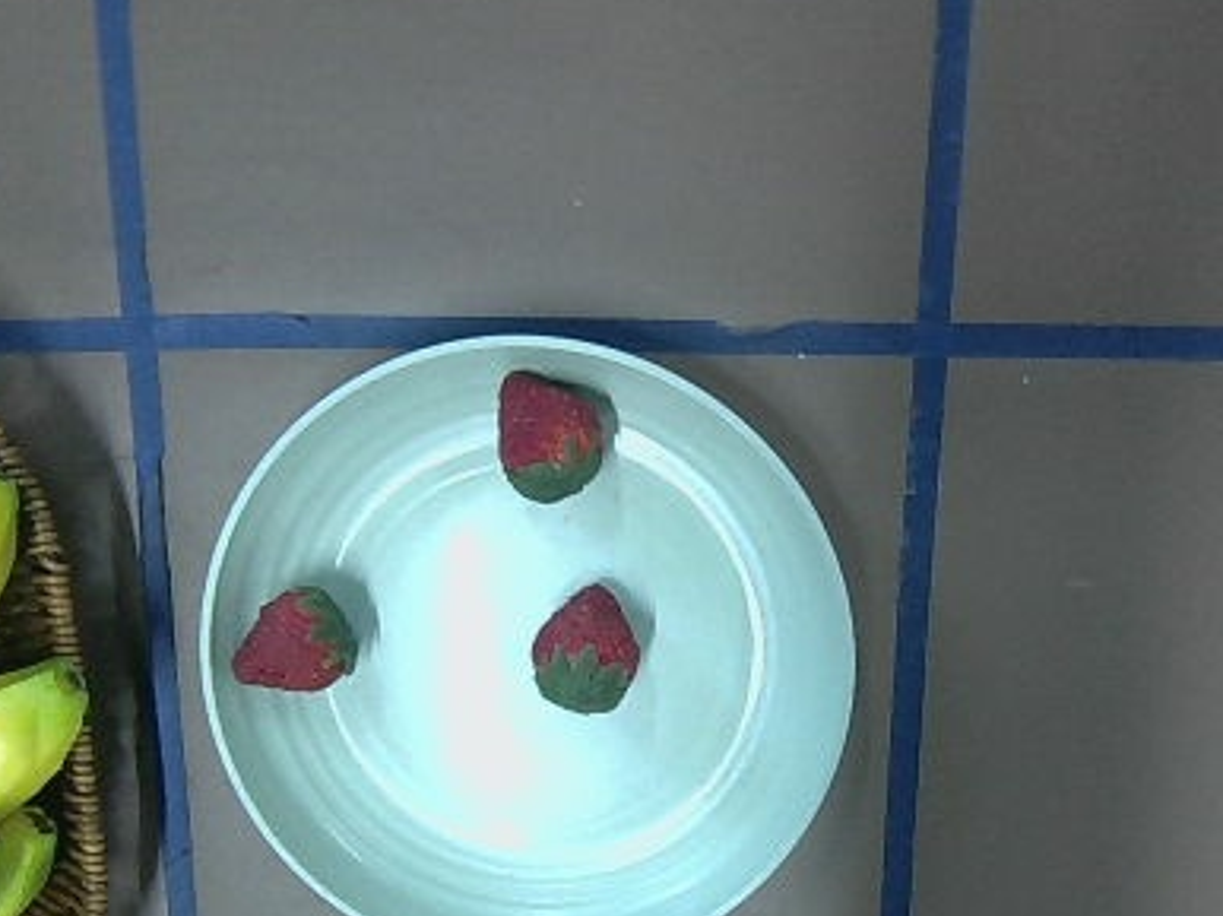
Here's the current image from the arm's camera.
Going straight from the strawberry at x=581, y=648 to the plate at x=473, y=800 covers 75 mm.
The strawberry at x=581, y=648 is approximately 33 mm in width.
